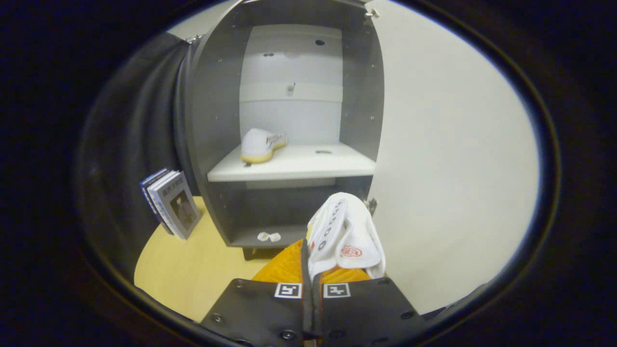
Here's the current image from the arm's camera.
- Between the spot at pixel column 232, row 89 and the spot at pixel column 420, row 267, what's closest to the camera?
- The spot at pixel column 420, row 267.
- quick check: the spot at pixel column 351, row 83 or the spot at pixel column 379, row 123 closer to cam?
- The spot at pixel column 379, row 123.
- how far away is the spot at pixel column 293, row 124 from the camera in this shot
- 0.480 m.
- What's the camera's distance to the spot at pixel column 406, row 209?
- 0.244 m.
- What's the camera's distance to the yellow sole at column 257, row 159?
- 0.285 m.
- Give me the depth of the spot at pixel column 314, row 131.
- 0.506 m.
